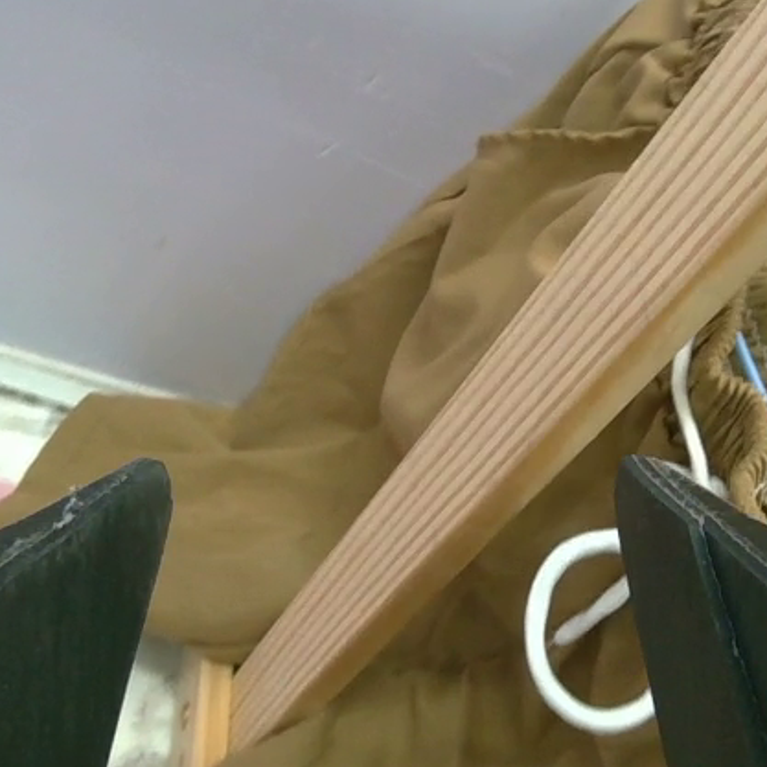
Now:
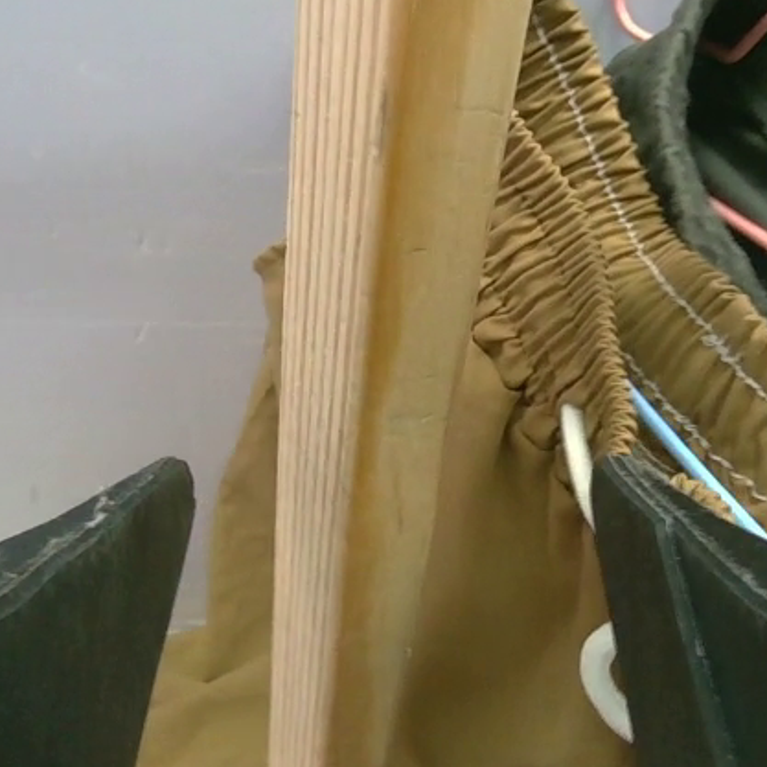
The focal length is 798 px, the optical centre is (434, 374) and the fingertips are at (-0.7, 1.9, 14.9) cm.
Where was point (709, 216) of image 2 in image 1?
out of view
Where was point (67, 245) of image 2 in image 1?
[311, 57]
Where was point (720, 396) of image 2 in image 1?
out of view
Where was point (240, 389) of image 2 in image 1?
[380, 232]
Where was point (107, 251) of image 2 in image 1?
[341, 75]
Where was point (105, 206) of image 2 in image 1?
[360, 40]
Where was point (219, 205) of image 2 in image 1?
[449, 78]
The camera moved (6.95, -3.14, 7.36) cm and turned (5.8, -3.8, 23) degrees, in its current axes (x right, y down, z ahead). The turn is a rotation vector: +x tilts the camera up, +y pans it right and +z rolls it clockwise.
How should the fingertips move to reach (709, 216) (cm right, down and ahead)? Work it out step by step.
Same point in image 1: out of view, so can't triangulate
Depth by eye ≈ 21.3 cm
Right of the camera = (x - centre x) * depth / focal length = (709 - 434) * 21.3 / 798 = 7.3 cm
Down from the camera = (y - centre y) * depth / focal length = (216 - 374) * 21.3 / 798 = -4.2 cm
Offset = (right, down, depth) - fingertips = (7.3, -4.2, 21.3) - (-0.7, 1.9, 14.9) = (8.0, -6.1, 6.4) cm
Between the fingers? no
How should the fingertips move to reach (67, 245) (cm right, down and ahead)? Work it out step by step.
Same point in image 1: (311, 57)
Lens distortion: small
Without the rotation = (311, 57) rotated by (-5.8, 3.8, -23) degrees = (273, 207)
Shift in x = 273 - 67 = 206 px
Pixels from centre = 273 - 434 = -161 px
Depth = (focal length * move right - pixels from centre * move ahead) / shift = (798 * 6.95 - (-161) * 7.36) / 206 = (5546.1 - (-1184.96)) / 206 = 6731.06 / 206 = 32.7 cm
Right of the camera ≈ -15.2 cm
Down from the camera ≈ -5.3 cm
Offset = (right, down, depth) - fingertips = (-15.2, -5.3, 32.7) - (-0.7, 1.9, 14.9) = (-14.5, -7.2, 17.8) cm
Between the fingers? no
